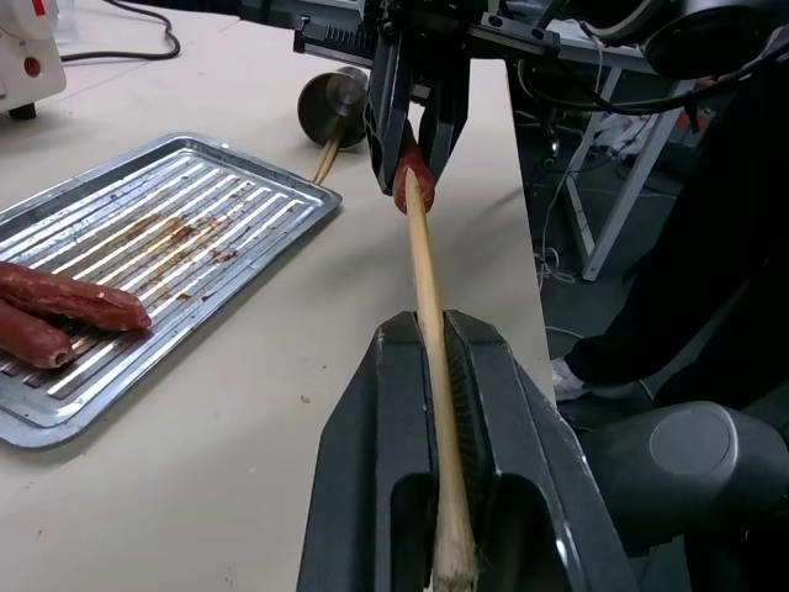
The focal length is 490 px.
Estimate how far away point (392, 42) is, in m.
0.19
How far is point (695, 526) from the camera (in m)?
0.34
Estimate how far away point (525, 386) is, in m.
0.07
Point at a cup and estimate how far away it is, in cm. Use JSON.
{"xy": [331, 107], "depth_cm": 38.2}
